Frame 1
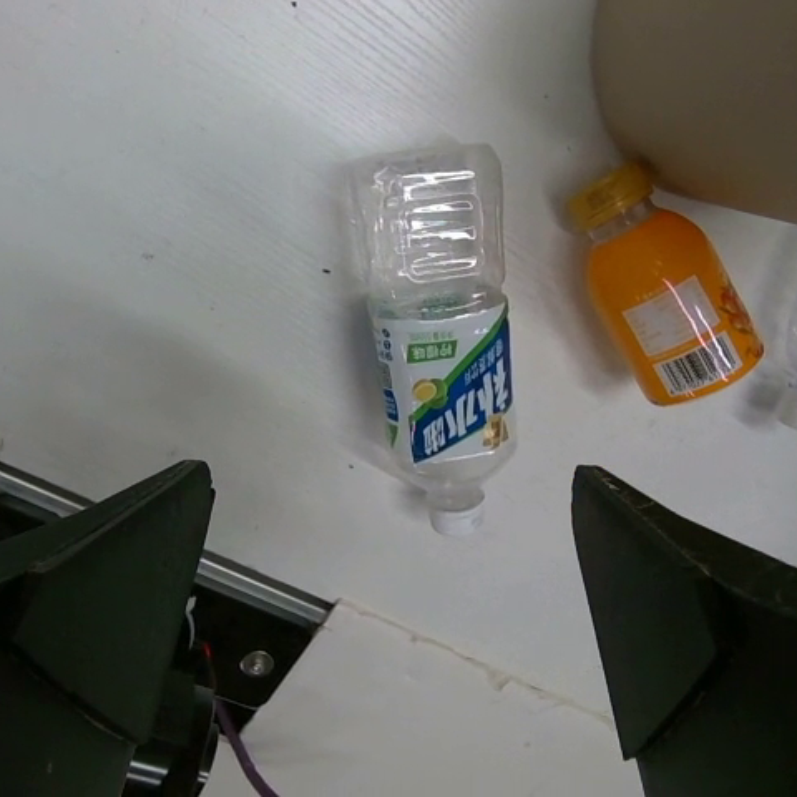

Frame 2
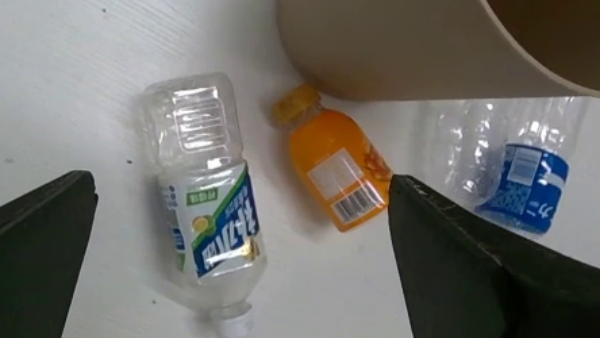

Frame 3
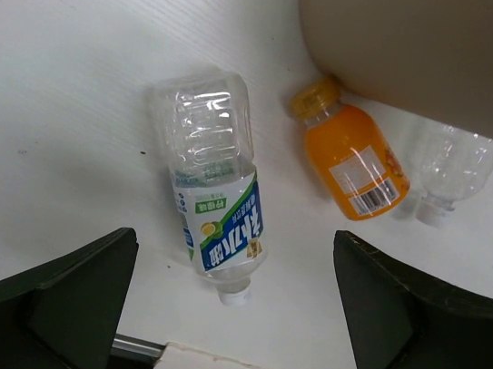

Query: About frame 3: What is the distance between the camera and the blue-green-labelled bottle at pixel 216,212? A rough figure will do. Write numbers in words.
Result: Twenty-six centimetres.
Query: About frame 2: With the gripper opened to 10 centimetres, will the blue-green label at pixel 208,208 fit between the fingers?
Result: Yes.
